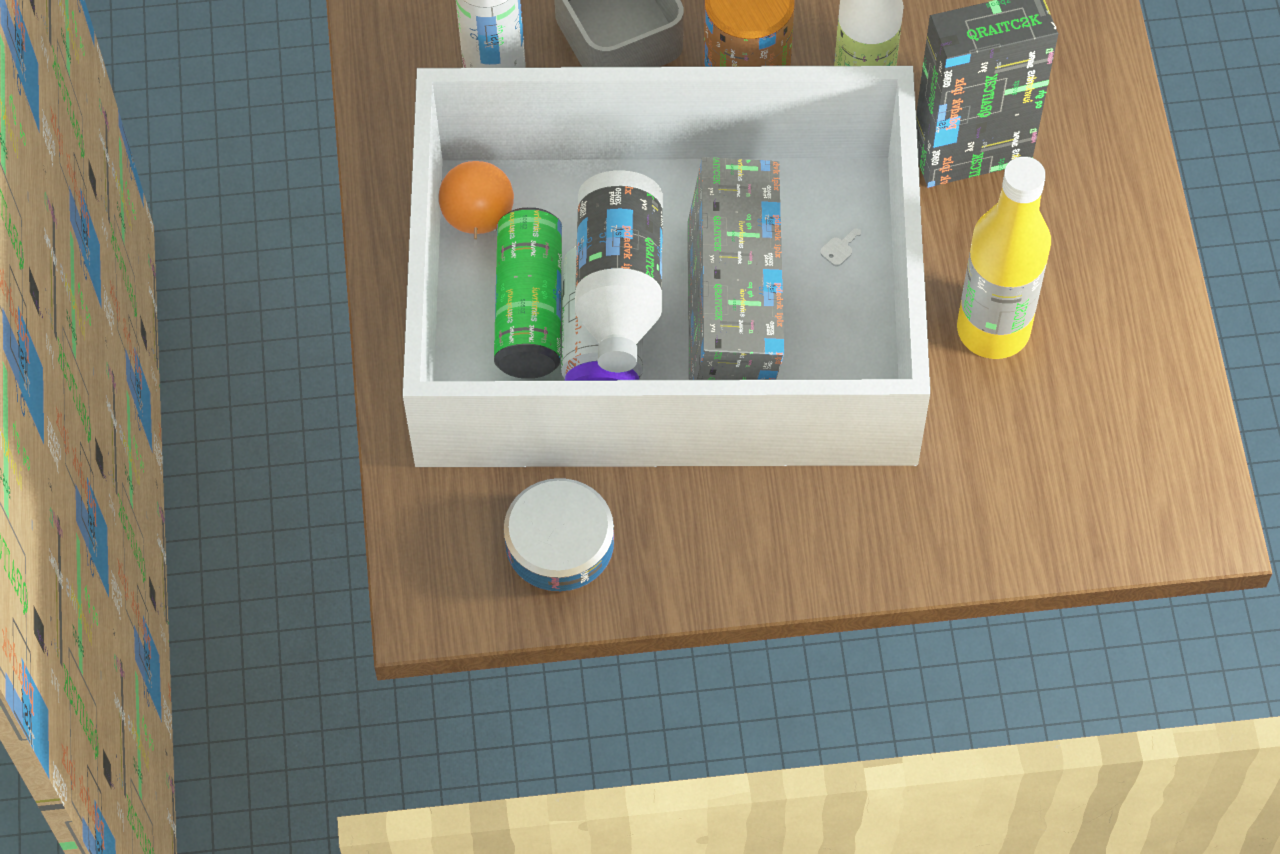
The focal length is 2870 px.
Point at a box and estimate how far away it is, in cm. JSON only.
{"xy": [735, 271], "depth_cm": 224.2}
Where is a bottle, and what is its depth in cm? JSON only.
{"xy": [619, 263], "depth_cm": 220.9}
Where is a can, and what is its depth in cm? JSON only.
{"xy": [748, 33], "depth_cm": 234.3}
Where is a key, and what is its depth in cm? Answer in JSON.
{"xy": [839, 248], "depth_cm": 236.7}
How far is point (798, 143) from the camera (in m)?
2.391
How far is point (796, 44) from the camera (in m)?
2.469
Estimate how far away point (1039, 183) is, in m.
2.130
